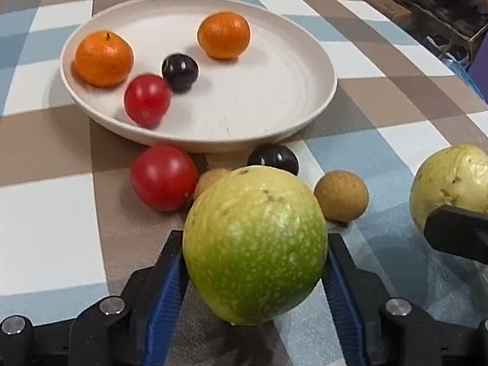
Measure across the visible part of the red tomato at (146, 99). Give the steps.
True size ≈ 3.4 cm
Edge pixels: (126, 87), (167, 112)
Size in the image = √((167 - 126)² + (112 - 87)²) = 48 px
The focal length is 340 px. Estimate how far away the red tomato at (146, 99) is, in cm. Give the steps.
Depth = focal length × true size / size in the image = 340 × 3.4 / 48 = 24.1 cm
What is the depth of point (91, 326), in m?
0.067
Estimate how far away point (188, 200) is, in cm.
20.1
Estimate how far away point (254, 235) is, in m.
0.103
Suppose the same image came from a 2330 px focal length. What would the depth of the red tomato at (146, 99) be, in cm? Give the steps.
Depth = focal length × true size / size in the image = 2330 × 3.4 / 48 = 165.0 cm
